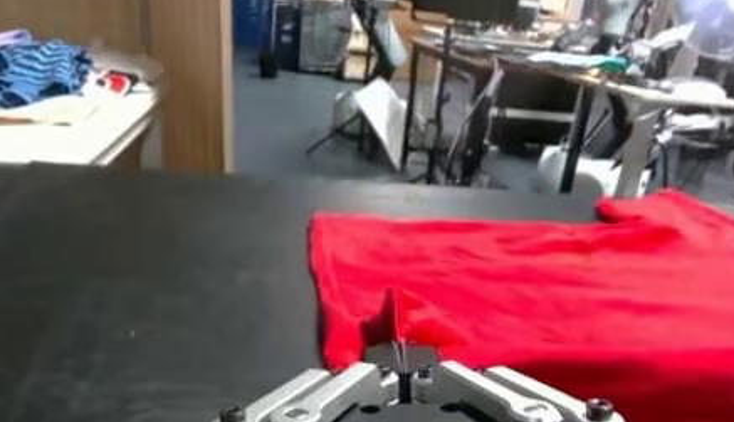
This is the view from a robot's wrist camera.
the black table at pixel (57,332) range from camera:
32 centimetres
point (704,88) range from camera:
162 centimetres
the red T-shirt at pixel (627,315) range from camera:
39 centimetres
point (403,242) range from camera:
48 centimetres
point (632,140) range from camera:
176 centimetres
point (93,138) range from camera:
71 centimetres
